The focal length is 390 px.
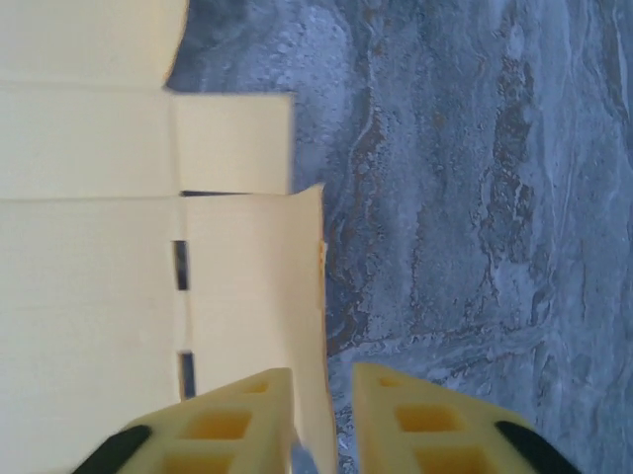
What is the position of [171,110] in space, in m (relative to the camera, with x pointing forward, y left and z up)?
(0.153, 0.058, 0.051)

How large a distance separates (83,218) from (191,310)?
57 millimetres

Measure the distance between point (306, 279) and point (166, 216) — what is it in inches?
2.67

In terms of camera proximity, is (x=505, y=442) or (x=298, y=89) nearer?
(x=505, y=442)

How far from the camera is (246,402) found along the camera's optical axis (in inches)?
2.85

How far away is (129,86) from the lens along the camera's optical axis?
0.478 feet

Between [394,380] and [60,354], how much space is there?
143 mm

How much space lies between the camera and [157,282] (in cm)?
16.4

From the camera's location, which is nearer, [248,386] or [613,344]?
[248,386]

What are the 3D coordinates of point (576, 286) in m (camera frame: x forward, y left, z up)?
(0.270, -0.183, -0.035)

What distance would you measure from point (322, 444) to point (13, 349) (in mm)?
152

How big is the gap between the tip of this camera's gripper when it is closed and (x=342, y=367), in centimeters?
12.1

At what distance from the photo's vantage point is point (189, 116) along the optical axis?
6.13 inches

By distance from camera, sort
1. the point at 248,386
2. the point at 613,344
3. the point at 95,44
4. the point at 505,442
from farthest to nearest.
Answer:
the point at 613,344, the point at 95,44, the point at 248,386, the point at 505,442

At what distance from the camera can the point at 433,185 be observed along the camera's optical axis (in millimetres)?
208

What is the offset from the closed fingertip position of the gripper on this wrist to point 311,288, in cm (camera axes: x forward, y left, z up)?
(9.2, 0.4, 1.1)

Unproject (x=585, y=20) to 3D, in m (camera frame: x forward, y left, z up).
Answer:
(0.225, -0.157, 0.128)

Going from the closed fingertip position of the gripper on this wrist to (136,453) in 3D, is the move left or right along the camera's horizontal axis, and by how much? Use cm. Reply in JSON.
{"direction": "left", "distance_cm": 2.8}

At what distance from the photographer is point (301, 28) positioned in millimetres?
165

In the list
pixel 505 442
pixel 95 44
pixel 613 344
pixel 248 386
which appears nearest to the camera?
pixel 505 442

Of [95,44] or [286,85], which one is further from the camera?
[286,85]

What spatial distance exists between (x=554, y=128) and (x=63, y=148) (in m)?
0.257

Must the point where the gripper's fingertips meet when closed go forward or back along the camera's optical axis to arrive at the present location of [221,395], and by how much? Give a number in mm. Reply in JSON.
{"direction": "back", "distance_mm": 18}

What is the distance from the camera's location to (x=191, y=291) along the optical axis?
16.9 cm

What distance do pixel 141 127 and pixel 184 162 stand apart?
2.0 cm

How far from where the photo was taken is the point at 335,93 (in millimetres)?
177

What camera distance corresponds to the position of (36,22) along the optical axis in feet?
0.433
